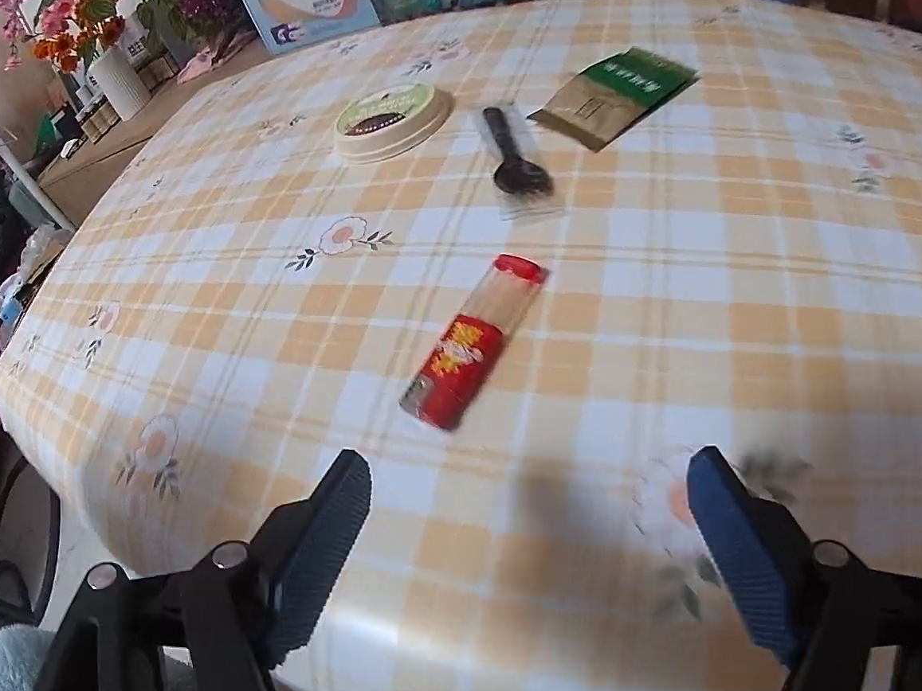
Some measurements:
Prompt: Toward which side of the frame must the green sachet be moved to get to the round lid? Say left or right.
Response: left

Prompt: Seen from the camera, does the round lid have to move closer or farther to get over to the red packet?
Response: closer

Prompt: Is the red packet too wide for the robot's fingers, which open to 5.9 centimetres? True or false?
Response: false

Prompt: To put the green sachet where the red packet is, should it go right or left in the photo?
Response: left

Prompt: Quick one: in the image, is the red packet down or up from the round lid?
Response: down

